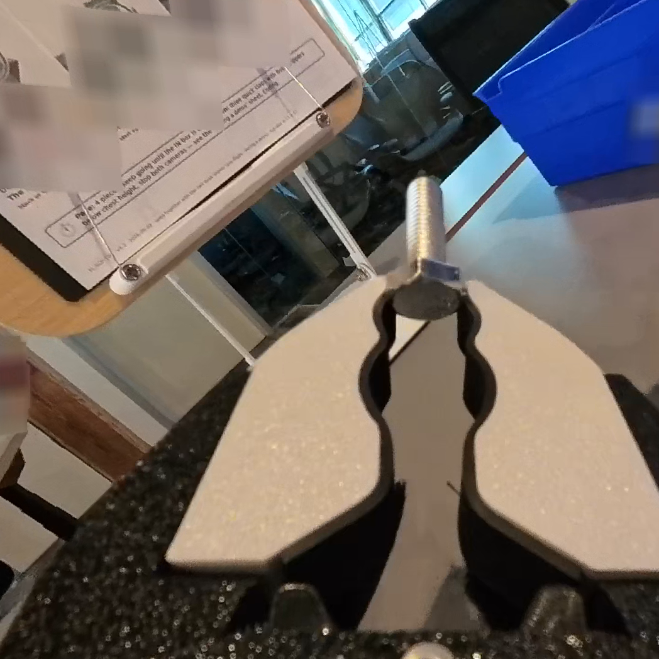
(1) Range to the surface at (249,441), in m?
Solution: 0.084 meters
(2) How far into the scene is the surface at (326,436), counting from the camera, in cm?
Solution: 8.3 centimeters
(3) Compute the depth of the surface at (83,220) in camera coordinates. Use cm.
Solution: 38.4 centimeters
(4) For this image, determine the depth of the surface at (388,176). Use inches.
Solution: 143.2 inches
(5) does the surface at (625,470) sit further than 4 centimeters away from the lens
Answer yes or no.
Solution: yes
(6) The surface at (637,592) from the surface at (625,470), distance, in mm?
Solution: 19 millimeters
